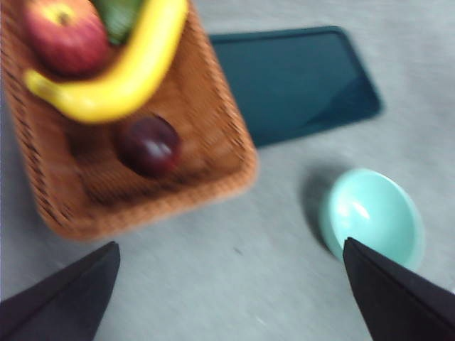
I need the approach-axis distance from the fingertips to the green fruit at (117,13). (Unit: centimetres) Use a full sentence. The fingertips would come level with the green fruit at (117,13) after a forward move of 25.7 centimetres.
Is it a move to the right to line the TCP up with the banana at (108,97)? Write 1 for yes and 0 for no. 0
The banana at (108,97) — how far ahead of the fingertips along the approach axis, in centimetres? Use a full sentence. Only counting the approach direction, the banana at (108,97) is forward of the fingertip plane by 20.3 centimetres.
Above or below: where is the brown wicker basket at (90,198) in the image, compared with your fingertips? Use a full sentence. The brown wicker basket at (90,198) appears above the fingertips in the image.
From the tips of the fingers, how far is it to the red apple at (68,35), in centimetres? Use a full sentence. Distance from the claw tips to the red apple at (68,35) is estimated at 26.1 centimetres.
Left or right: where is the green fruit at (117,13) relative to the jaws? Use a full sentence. Aligning the TCP with the green fruit at (117,13) requires a shift to the left.
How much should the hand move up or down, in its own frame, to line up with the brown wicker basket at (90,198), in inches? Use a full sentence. The TCP, moving up or down in the gripper's frame to center on the brown wicker basket at (90,198), needs to go 2.4 inches down.
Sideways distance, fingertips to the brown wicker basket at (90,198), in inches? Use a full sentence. The left/right displacement of the brown wicker basket at (90,198) relative to the tool tip is 5.4 inches to the left.
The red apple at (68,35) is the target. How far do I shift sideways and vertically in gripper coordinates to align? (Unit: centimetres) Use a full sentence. The alignment correction needed for the red apple at (68,35) in the gripper's own frame is 14.4 centimetres to the left and 8.2 centimetres up.
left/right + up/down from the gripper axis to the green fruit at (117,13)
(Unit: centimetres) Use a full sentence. To center the green fruit at (117,13) on the tool axis, the gripper moves 11.7 centimetres to the left and 10.5 centimetres up.
